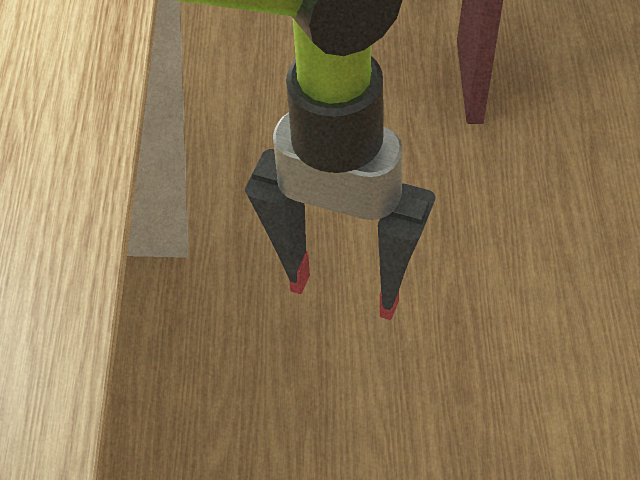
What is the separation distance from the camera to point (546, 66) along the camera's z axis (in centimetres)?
267.5

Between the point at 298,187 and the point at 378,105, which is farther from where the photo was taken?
the point at 298,187

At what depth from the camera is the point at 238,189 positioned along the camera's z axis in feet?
7.90

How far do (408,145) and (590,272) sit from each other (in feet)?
1.32

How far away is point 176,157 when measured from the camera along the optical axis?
2141mm

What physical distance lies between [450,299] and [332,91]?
1513 mm

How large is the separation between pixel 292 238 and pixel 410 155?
159.8 centimetres

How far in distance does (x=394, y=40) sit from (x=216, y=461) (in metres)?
1.02

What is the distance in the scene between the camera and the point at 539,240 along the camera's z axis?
2.35m

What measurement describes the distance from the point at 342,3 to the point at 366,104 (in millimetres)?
85

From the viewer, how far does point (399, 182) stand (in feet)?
2.74

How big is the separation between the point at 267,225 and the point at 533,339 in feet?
4.49

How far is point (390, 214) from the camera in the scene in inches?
33.52

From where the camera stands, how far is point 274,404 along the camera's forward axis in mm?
2091

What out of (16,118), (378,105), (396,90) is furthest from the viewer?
(396,90)

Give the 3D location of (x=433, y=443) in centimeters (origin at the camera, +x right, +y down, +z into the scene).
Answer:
(16.1, 28.9, 205.4)

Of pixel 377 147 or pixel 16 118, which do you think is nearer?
pixel 377 147

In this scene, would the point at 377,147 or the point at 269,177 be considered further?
the point at 269,177

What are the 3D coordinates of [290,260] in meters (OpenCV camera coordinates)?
(-0.019, 0.013, 0.921)

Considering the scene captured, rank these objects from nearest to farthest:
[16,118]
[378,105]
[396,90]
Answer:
1. [378,105]
2. [16,118]
3. [396,90]

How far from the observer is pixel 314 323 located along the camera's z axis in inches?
86.79

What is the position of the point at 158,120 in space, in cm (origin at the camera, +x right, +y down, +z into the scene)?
(-23.3, -17.3, 209.0)

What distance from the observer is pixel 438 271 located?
2293 mm
